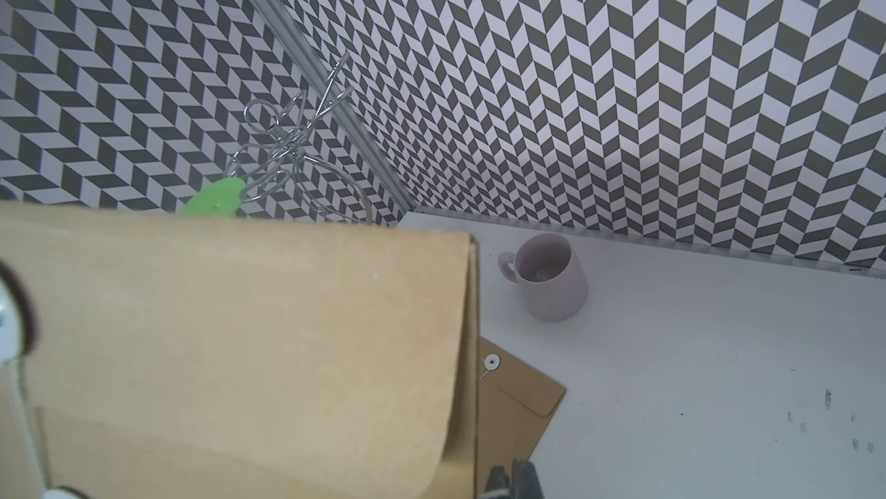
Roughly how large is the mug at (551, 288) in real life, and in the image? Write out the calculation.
True size: about 12.3 cm
Endpoints: (527, 241), (566, 317)
Size in pixels = sqrt((566 - 527)^2 + (317 - 241)^2) = 85 px
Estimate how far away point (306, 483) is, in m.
0.082
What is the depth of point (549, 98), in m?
0.469
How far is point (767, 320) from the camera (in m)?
0.422
